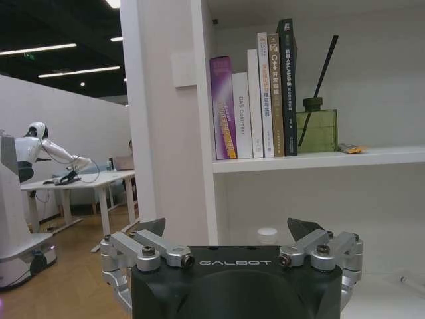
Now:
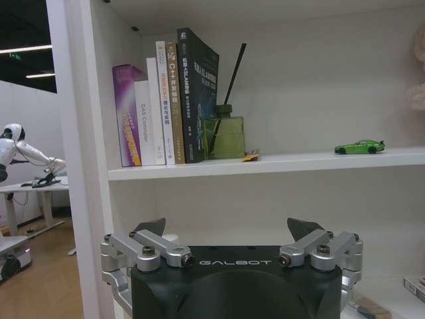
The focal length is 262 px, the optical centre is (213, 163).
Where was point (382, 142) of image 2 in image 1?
out of view
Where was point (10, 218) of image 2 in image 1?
[32, 215]
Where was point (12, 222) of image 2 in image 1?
[34, 220]
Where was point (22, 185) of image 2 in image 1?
[44, 183]
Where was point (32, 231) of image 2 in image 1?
[53, 228]
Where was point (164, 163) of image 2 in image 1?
[262, 156]
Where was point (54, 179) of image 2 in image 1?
[76, 177]
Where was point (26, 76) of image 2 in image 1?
[38, 76]
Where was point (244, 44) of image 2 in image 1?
[336, 36]
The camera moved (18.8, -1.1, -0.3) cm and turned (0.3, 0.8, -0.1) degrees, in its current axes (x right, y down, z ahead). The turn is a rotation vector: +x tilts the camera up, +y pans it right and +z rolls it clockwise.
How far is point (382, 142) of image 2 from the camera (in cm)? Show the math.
Same point in image 1: out of view, so can't triangulate
Depth ≈ 46.8 cm
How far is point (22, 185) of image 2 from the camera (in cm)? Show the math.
Same point in image 1: (44, 183)
Lens distortion: small
Without the rotation = (44, 183) rotated by (-0.3, -0.8, 0.1) degrees = (39, 184)
Disparity in x = 39 − 22 = 17 px
Pixels from centre = 39 − 213 = -174 px
Depth = (focal length × move right − pixels from centre × move ahead) ÷ disparity = (262 × 18.8 − (-174) × (-0.3)) ÷ 17 = (4925.6 − 52.2) ÷ 17 = 4873.4 ÷ 17 = 286.7 cm
